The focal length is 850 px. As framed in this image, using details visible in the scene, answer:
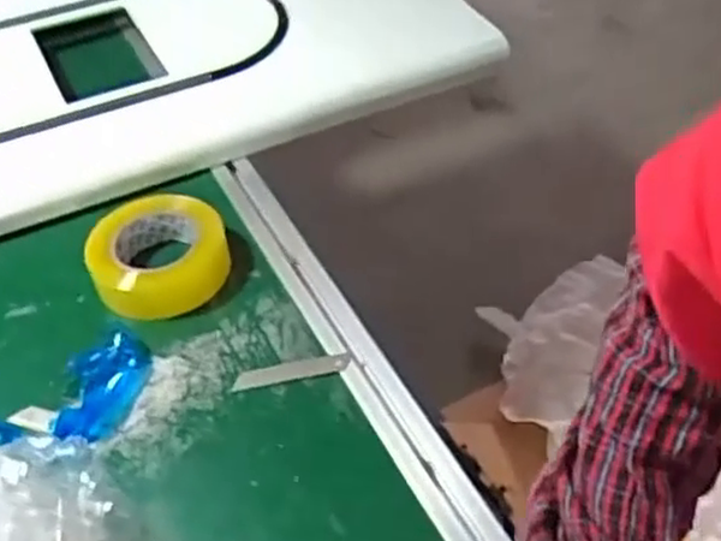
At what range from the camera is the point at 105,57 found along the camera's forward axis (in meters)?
1.114

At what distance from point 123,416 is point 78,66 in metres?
0.543

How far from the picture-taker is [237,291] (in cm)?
80.6

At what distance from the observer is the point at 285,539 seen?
24.84 inches

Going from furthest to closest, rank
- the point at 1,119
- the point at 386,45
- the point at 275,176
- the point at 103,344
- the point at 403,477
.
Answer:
the point at 275,176, the point at 386,45, the point at 1,119, the point at 103,344, the point at 403,477

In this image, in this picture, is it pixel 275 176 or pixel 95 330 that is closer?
pixel 95 330

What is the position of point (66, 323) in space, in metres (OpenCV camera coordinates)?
(-0.273, 0.050, 0.793)

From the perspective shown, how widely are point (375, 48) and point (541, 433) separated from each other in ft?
2.321

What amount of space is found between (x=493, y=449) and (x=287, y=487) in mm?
796

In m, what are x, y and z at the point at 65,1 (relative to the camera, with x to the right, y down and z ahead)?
(-0.377, -0.342, 1.119)

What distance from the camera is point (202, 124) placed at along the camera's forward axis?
111.8 cm

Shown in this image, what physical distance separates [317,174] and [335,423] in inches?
55.56

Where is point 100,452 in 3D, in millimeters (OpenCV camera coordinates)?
(-210, 147, 681)

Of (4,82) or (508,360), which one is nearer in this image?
(4,82)

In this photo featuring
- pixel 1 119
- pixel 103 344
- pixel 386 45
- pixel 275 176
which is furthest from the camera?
pixel 275 176

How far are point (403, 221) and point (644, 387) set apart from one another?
6.024ft

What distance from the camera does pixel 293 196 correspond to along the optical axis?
2.066 metres

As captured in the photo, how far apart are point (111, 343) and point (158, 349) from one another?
0.045 m

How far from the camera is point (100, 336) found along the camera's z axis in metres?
0.785

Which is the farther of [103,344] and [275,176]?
[275,176]

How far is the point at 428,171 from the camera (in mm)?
2299

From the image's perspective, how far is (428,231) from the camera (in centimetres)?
228.4

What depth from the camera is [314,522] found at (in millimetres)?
643
